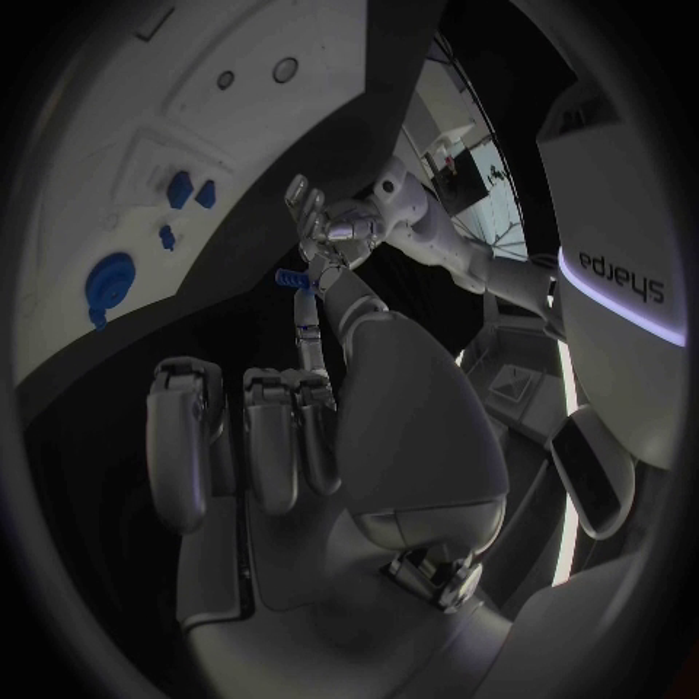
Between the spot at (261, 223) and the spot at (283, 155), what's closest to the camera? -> the spot at (283, 155)
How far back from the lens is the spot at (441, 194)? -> about 132.7 cm
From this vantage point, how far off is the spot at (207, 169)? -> about 13.1 cm
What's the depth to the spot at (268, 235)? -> about 41.2 cm
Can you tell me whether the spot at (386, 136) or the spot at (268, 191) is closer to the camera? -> the spot at (268, 191)
